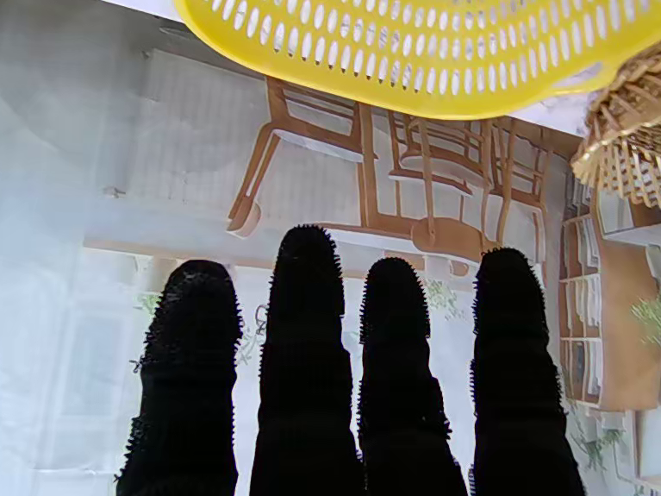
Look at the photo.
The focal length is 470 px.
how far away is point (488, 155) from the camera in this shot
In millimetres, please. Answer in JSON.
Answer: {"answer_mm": 764}
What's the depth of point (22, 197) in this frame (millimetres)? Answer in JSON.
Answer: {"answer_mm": 515}
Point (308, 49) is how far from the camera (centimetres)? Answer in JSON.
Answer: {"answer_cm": 23.1}
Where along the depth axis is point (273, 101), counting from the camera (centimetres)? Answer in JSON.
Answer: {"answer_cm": 63.0}
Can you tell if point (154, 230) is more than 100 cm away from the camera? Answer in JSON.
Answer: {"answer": false}
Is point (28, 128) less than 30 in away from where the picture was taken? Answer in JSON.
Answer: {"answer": true}
